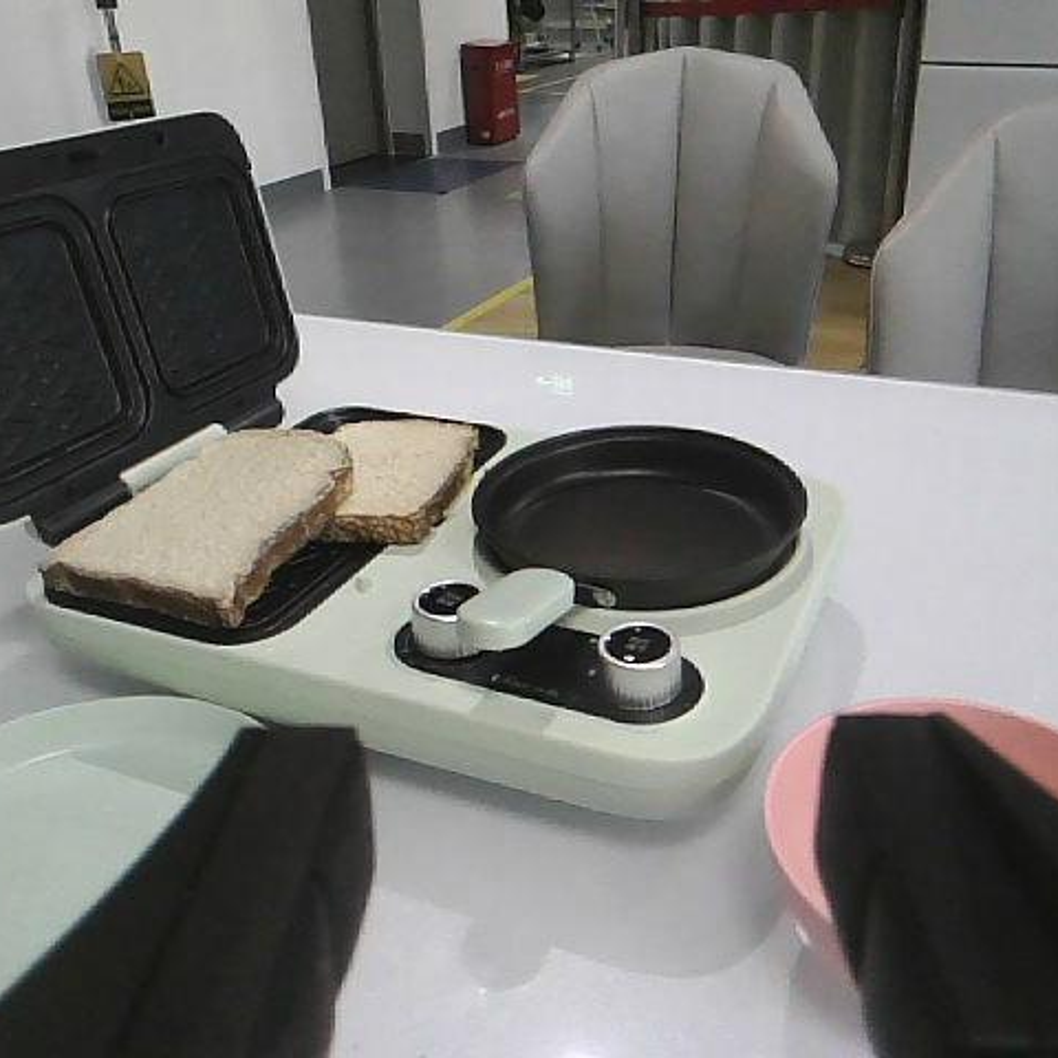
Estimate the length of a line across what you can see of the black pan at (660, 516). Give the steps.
Real size ≈ 15.7 cm
Edges: (474, 516), (803, 516)
Size in the image = 803 − 474 = 329 px
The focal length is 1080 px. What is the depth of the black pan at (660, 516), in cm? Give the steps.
Depth = focal length × real size ÷ size in the image = 1080 × 15.7 ÷ 329 = 51.5 cm
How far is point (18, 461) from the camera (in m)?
0.53
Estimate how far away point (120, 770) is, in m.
0.48
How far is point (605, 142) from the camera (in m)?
1.74
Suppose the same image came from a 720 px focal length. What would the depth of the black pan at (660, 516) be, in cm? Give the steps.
Depth = focal length × real size ÷ size in the image = 720 × 15.7 ÷ 329 = 34.4 cm
